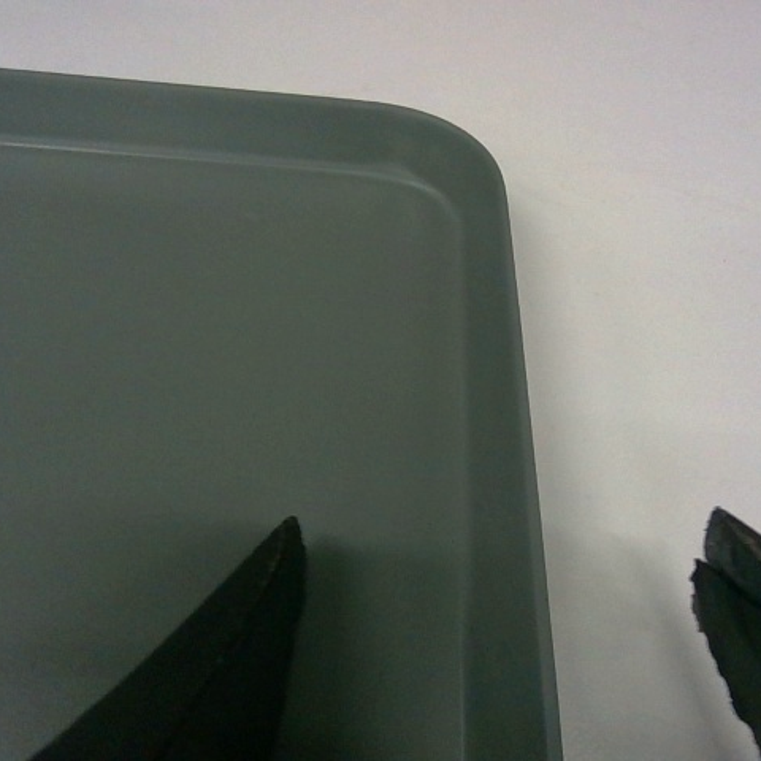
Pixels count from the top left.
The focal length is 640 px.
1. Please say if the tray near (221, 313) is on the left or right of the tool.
Left.
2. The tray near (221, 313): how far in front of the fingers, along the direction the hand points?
Approximately 5.0 centimeters.
